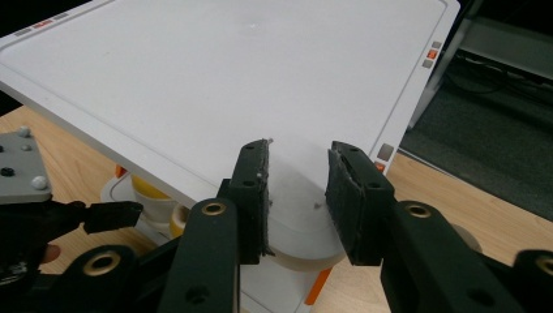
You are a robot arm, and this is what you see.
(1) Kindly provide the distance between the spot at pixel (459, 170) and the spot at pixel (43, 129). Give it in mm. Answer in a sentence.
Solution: The distance from the spot at pixel (459, 170) to the spot at pixel (43, 129) is 1314 mm.
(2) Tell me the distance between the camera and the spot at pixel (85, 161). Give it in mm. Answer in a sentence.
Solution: Looking through the camera, the spot at pixel (85, 161) is about 332 mm away.
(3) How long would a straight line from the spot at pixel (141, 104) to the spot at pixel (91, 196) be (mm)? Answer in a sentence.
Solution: The estimated distance from the spot at pixel (91, 196) to the spot at pixel (141, 104) is 216 mm.
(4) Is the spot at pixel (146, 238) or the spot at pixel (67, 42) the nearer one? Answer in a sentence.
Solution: In the depth comparison of the spot at pixel (146, 238) and the spot at pixel (67, 42), the closer one is the spot at pixel (67, 42).
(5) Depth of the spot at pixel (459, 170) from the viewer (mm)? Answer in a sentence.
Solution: Relative to the camera, the spot at pixel (459, 170) sits at a depth of 1149 mm.
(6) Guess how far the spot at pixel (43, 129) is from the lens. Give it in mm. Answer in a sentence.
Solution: The estimated depth of the spot at pixel (43, 129) from the camera is 362 mm.
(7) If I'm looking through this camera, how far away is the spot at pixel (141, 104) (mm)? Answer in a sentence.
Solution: Relative to the camera, the spot at pixel (141, 104) sits at a depth of 144 mm.
